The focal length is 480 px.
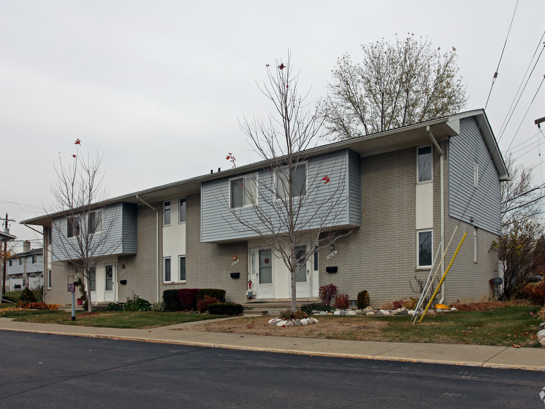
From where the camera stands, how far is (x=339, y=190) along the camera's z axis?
52.7 ft

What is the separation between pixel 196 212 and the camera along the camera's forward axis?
74.6 ft

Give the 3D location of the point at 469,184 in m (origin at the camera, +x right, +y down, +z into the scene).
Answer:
(6.96, -0.69, 17.07)

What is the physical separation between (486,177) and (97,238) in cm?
1980

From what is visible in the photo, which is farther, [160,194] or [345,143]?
[160,194]

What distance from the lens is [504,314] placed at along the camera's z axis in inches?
520

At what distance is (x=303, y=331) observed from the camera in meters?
11.8

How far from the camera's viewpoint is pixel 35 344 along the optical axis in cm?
1199

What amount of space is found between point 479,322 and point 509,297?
9470 mm

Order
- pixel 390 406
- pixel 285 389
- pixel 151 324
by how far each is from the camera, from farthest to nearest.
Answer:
pixel 151 324 > pixel 285 389 > pixel 390 406

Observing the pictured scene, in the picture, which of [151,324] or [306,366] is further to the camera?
[151,324]

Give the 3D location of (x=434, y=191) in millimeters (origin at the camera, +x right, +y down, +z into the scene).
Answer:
(5121, -421, 15222)

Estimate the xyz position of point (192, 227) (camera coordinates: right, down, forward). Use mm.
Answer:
(-3798, 1086, 22849)

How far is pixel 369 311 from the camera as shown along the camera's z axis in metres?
14.9

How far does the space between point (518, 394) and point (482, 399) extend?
18.6 inches

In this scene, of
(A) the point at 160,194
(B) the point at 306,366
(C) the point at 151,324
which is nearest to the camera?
(B) the point at 306,366

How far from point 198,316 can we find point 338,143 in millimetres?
7733

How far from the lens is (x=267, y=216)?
17392 millimetres

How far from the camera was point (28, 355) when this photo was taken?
10.1 m

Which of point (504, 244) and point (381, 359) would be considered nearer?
point (381, 359)

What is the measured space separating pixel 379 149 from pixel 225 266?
8731 millimetres

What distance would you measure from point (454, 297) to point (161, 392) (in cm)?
1123

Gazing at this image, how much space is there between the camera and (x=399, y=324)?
11.7m
